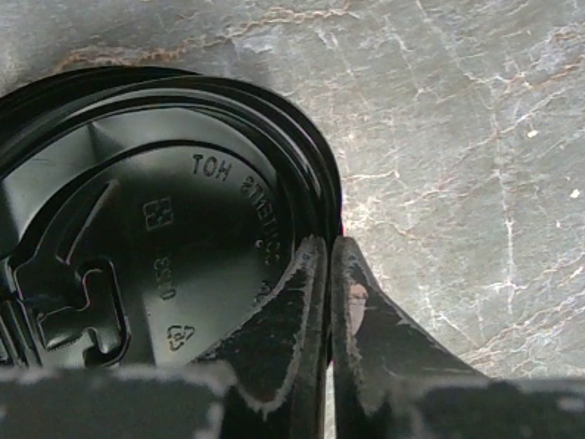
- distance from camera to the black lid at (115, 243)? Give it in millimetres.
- 140 mm
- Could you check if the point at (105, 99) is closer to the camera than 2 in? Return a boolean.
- false
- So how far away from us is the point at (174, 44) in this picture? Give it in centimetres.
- 15.3 cm
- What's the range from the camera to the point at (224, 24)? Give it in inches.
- 6.0 in
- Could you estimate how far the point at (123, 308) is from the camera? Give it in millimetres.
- 144 mm
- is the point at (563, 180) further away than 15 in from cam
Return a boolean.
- false
